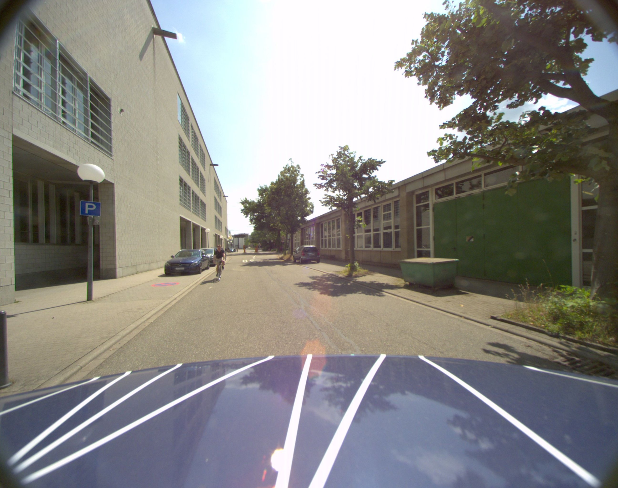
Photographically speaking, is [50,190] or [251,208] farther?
[251,208]

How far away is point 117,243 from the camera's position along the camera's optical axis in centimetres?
1098

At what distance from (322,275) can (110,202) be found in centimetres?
1121

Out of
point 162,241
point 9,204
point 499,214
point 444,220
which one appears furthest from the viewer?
point 162,241

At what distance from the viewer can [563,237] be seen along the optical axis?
626cm

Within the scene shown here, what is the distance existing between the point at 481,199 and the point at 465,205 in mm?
660

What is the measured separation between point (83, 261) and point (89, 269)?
2.52ft

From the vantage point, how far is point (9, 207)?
5963 millimetres

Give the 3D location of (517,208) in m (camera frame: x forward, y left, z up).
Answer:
(7.26, -6.94, 1.27)

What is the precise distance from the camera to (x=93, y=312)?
5.65 m

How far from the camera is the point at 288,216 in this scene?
2272 centimetres

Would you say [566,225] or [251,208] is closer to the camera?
[566,225]

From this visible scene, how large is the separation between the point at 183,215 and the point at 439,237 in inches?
927

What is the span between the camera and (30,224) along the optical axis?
31.9 feet

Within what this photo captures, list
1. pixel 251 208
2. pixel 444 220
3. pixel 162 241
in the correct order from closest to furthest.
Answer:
pixel 444 220 < pixel 162 241 < pixel 251 208

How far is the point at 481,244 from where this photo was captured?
8.42 metres

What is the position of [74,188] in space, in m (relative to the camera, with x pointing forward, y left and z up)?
(11.00, 11.92, 2.93)

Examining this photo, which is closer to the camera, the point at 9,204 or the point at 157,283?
the point at 9,204

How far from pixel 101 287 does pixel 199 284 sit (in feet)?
12.1

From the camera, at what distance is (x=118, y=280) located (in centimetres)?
1098

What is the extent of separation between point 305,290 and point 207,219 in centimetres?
3397

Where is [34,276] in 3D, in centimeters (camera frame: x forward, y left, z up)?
(948, 1203, -129)

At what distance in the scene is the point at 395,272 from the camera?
1210 cm
